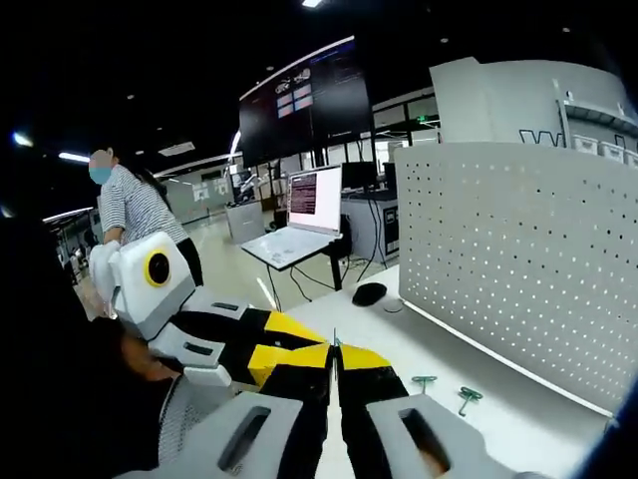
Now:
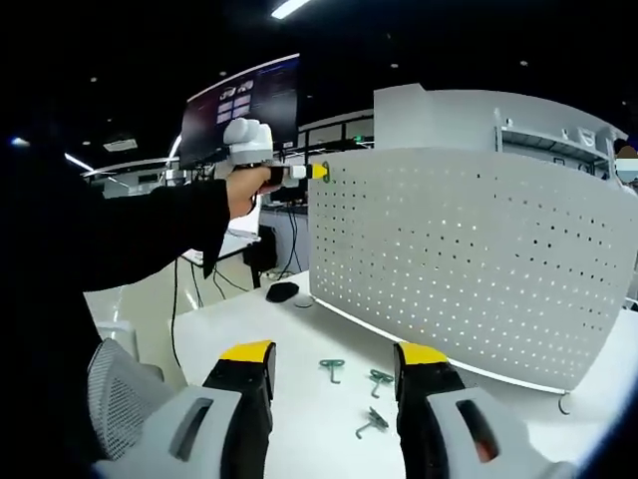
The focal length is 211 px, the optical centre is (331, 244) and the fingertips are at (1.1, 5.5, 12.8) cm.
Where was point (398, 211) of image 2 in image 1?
[479, 211]
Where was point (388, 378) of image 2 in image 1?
[477, 396]
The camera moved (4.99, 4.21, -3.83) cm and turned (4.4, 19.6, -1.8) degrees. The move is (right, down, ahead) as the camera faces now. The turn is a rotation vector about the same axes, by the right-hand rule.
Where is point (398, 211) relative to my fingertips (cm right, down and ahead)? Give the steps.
In image 1: (479, 211)
Lens distortion: too large to triangulate
Depth by eye ≈ 34.6 cm
Right of the camera ≈ 11.4 cm
Down from the camera ≈ -5.8 cm
Offset = (right, down, depth) - fingertips = (11.4, -5.8, 34.6) - (1.1, 5.5, 12.8) = (10.3, -11.3, 21.8) cm
Between the fingers? no
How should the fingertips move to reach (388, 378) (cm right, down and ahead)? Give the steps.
In image 1: (477, 396)
Lens distortion: too large to triangulate
Depth by eye ≈ 28.8 cm
Right of the camera ≈ 9.3 cm
Down from the camera ≈ 22.0 cm
Offset = (right, down, depth) - fingertips = (9.3, 22.0, 28.8) - (1.1, 5.5, 12.8) = (8.2, 16.5, 16.0) cm
Between the fingers? no
